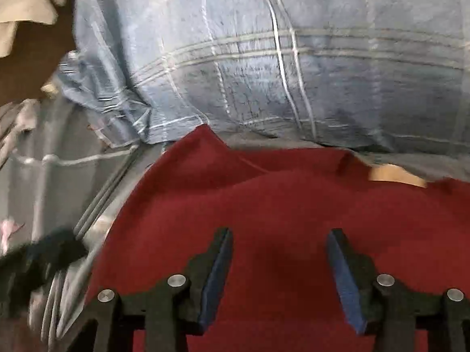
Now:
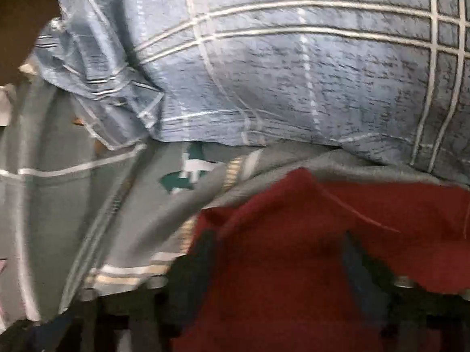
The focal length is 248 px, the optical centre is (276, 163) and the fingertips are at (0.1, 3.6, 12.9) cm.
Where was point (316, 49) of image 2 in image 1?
[222, 68]
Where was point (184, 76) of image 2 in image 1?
[161, 94]
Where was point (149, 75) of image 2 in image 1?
[141, 95]
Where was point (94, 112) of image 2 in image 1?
[102, 120]
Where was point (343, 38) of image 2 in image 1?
[233, 59]
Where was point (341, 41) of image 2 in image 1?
[233, 61]
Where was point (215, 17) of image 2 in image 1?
[173, 55]
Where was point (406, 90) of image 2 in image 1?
[271, 82]
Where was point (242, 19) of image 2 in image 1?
[185, 56]
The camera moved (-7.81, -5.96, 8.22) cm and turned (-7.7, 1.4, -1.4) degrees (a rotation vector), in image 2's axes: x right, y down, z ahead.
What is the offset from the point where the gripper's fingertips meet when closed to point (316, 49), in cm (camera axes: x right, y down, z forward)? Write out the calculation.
In image 1: (222, 68)
Lens distortion: too large to triangulate
Depth by eye: about 12.8 cm
Right of the camera: about 2.3 cm
Down from the camera: about -6.4 cm
From the fingertips = (right, down, depth) - fingertips = (2.3, -6.4, 12.8) - (0.1, 3.6, 12.9) = (2.2, -10.0, -0.1) cm
Between the fingers? no
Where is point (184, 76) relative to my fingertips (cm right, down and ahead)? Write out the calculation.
In image 1: (161, 94)
Lens distortion: too large to triangulate
Depth by eye: about 20.1 cm
Right of the camera: about -8.2 cm
Down from the camera: about -7.7 cm
From the fingertips = (right, down, depth) - fingertips = (-8.2, -7.7, 20.1) - (0.1, 3.6, 12.9) = (-8.3, -11.3, 7.2) cm
Between the fingers? no
